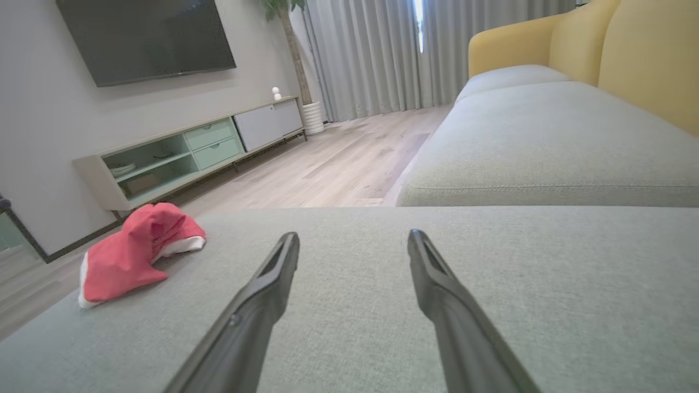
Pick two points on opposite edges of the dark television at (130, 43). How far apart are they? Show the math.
Actual size: about 114.0 cm
Edge pixels: (76, 43), (227, 43)
Apparent size = 227 - 76 = 151 px
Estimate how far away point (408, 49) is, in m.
3.131
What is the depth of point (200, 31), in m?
2.169
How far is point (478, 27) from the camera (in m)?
2.757
